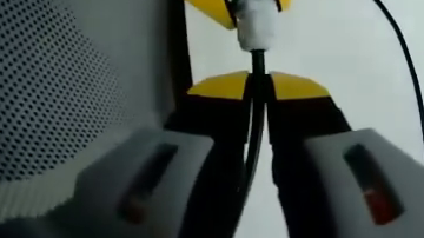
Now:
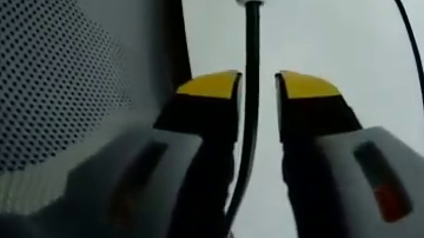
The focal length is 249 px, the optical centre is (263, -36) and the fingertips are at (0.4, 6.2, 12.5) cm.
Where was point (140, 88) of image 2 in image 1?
[142, 107]
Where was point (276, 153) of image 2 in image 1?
[267, 156]
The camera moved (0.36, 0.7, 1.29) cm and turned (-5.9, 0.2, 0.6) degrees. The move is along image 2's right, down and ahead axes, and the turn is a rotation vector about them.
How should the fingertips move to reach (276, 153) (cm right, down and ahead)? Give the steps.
Same point in image 1: (267, 156)
Lens distortion: too large to triangulate
Depth ≈ 17.7 cm
Right of the camera ≈ 1.2 cm
Down from the camera ≈ 17.1 cm
From the fingertips = (right, down, depth) − fingertips = (1.2, 17.1, 17.7) − (0.4, 6.2, 12.5) = (0.8, 10.9, 5.2) cm
Between the fingers? no
